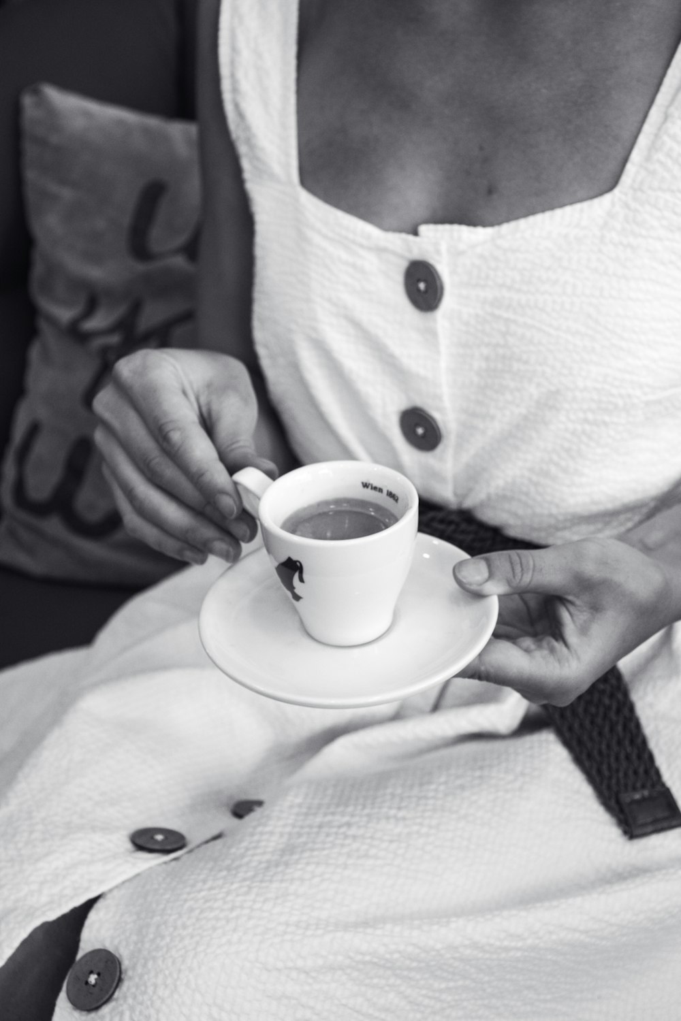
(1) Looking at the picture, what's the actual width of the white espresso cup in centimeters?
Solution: Approximately 5.9 cm.
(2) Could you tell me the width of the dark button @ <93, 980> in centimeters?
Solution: Approximately 2.5 cm.
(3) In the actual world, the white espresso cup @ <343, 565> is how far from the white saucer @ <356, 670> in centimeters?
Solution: Approximately 4.5 cm.
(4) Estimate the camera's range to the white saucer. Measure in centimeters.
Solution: Approximately 59.1 cm.
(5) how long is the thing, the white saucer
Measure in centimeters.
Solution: Approximately 11.3 cm.
